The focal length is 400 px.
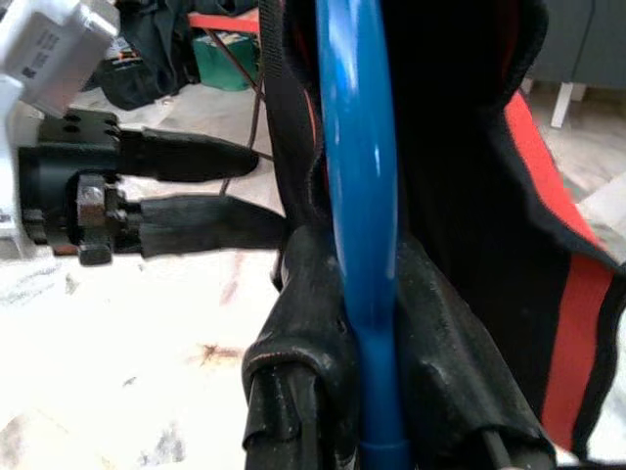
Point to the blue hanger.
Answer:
(358, 196)

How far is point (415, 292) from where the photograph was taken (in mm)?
64

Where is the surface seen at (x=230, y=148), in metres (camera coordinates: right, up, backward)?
(-0.045, 0.043, -0.212)

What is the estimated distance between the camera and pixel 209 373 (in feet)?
3.032

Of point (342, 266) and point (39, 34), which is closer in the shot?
point (342, 266)

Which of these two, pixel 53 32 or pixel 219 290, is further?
pixel 219 290

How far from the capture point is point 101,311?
1114mm

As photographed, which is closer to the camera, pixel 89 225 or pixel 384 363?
pixel 384 363

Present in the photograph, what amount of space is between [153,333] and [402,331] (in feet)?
3.607

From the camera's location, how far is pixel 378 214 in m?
0.057

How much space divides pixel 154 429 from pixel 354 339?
38.06 inches

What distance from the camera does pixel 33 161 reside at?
146 mm

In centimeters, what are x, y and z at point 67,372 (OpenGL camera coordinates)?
(-62.4, -36.7, -98.5)

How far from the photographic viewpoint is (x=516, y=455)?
0.203ft

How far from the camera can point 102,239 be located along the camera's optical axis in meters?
0.157

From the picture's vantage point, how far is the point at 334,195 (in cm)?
5.9

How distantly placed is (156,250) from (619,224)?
1.260 m

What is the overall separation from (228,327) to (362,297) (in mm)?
1008
